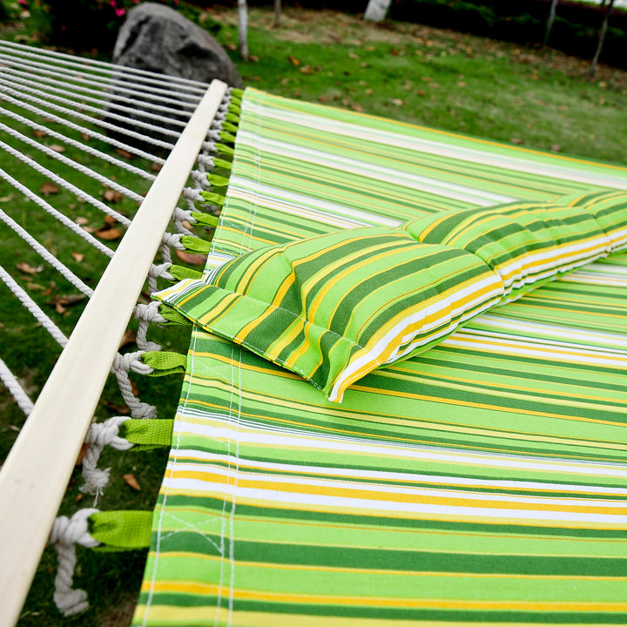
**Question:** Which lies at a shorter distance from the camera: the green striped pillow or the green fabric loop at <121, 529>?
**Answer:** green fabric loop

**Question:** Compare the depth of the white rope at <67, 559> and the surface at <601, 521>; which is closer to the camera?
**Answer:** white rope at <67, 559>

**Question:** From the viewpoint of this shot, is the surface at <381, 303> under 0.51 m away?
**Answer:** No.

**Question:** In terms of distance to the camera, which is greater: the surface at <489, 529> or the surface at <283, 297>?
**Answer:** surface at <283, 297>

